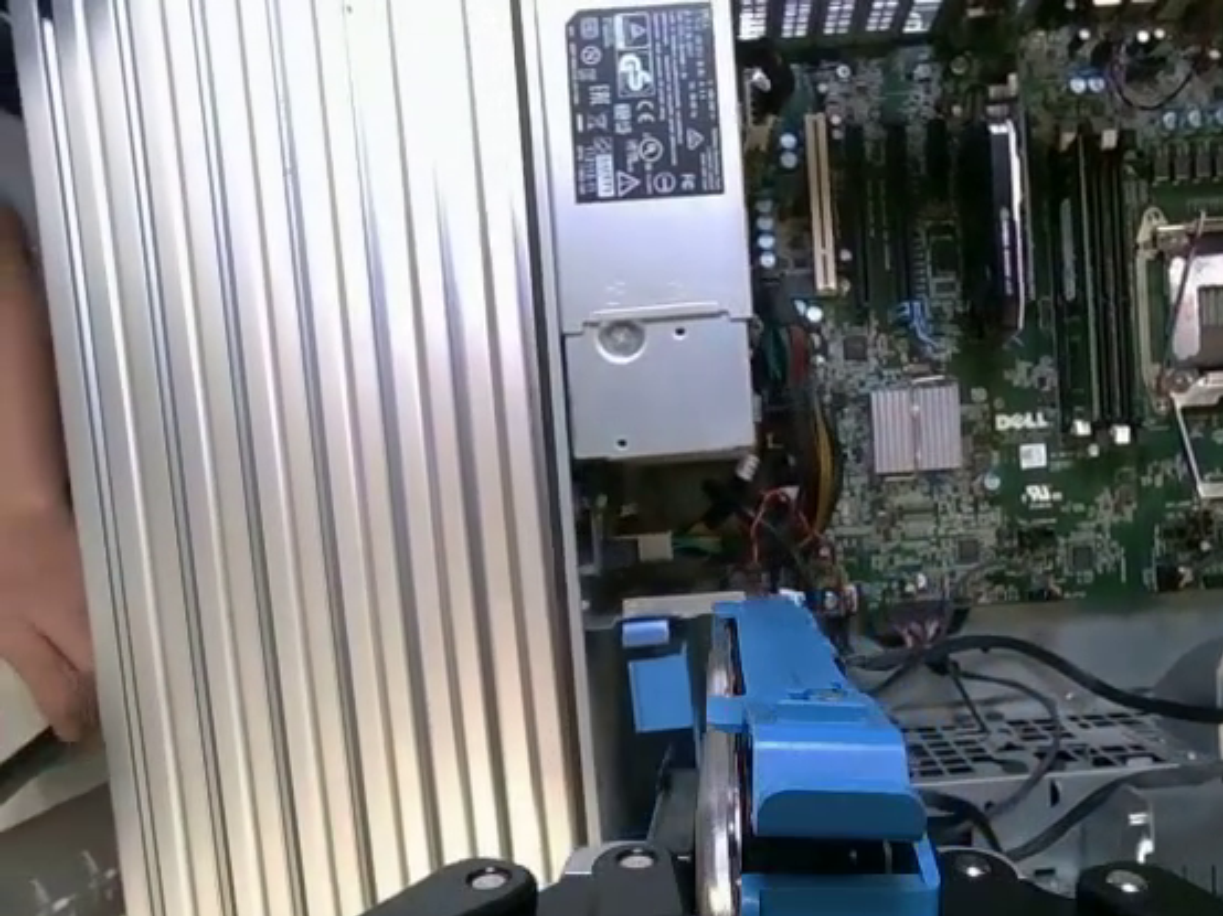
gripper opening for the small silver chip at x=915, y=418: 0.044 m
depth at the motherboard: 0.438 m
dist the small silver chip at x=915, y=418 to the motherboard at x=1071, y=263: 0.111 m
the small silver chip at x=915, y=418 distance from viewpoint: 0.441 m
